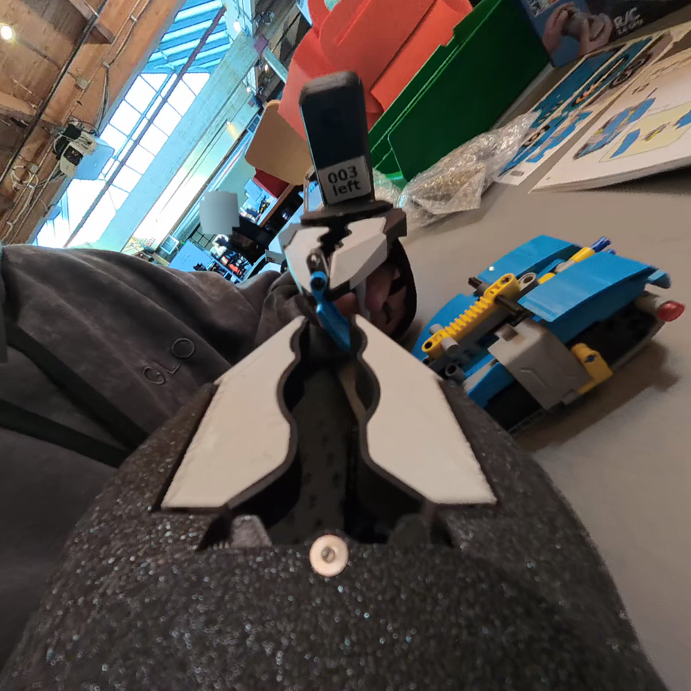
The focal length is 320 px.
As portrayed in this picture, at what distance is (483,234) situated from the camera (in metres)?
0.319

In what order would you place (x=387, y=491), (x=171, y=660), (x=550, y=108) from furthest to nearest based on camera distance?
(x=550, y=108), (x=387, y=491), (x=171, y=660)

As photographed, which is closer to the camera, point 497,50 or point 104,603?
point 104,603

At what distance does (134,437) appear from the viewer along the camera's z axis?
8.99 inches

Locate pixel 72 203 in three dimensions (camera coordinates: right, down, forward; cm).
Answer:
(-415.3, -213.2, 470.8)

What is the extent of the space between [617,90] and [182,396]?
19.19 inches

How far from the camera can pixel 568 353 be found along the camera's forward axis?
14.8cm

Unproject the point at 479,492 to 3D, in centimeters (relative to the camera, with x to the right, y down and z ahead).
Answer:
(2.7, 3.0, 6.5)

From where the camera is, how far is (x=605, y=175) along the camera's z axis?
0.237m

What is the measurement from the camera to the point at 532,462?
0.237 feet

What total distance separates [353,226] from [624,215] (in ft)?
0.576

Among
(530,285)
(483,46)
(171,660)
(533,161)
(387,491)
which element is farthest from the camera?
(483,46)

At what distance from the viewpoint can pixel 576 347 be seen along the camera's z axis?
0.149 m

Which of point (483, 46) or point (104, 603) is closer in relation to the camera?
point (104, 603)

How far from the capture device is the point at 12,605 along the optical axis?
126 mm

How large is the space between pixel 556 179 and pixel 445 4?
1.770 ft

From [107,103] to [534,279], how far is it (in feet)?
18.754

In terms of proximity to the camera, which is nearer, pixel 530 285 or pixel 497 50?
pixel 530 285

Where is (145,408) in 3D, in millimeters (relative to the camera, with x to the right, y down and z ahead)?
(-160, 50, 247)

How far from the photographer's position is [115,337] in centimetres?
29.5

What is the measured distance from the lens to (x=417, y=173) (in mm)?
458

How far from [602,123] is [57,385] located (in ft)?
1.567

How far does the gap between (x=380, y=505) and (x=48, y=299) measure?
0.333 metres
